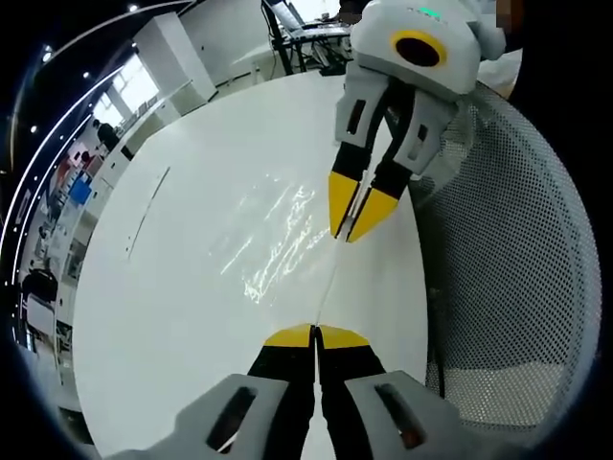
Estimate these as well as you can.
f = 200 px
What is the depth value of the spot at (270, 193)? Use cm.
31 cm

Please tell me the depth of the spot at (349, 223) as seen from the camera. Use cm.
17 cm

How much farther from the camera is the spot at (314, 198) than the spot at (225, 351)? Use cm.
8 cm

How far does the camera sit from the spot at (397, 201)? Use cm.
14 cm

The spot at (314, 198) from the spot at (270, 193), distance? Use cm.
7 cm

